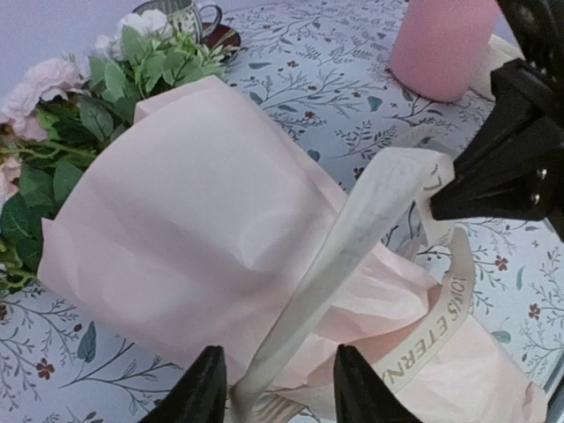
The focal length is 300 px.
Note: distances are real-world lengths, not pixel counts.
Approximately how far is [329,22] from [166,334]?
0.542m

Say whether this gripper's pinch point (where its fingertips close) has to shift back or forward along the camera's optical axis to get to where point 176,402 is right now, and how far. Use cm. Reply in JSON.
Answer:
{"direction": "back", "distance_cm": 3.5}

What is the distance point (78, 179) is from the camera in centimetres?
19.2

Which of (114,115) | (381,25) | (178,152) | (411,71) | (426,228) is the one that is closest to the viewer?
(178,152)

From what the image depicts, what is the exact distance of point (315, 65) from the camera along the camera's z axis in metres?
0.380

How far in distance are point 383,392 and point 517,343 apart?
0.239 meters

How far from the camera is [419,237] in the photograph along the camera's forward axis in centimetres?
23.6

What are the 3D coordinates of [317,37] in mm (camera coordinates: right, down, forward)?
(62, -276, 432)

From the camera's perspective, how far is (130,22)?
19.9 centimetres

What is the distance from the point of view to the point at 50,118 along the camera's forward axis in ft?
0.595

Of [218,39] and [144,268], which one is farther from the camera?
[218,39]

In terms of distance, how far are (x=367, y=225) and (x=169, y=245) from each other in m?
0.088

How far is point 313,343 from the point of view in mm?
135

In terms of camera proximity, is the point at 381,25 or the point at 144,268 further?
the point at 381,25

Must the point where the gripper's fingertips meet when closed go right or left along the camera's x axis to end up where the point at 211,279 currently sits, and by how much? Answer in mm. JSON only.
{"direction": "left", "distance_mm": 32}

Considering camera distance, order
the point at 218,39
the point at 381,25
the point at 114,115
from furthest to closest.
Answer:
the point at 381,25 → the point at 218,39 → the point at 114,115

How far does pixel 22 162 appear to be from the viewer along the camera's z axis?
0.629ft

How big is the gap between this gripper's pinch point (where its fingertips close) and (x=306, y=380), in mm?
50

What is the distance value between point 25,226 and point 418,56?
442 mm

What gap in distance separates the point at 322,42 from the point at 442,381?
0.460 m

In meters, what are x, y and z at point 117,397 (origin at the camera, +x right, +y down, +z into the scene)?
(-0.115, 0.136, 0.163)

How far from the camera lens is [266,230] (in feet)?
0.439

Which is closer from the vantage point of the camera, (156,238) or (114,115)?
(156,238)

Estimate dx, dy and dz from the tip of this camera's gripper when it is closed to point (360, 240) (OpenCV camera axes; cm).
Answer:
(3.0, -4.0, 1.6)

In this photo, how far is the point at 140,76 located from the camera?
8.05 inches

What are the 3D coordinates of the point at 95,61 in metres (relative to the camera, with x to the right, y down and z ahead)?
(-0.154, -0.123, 0.199)

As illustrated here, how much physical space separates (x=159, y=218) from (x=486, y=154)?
16.2 centimetres
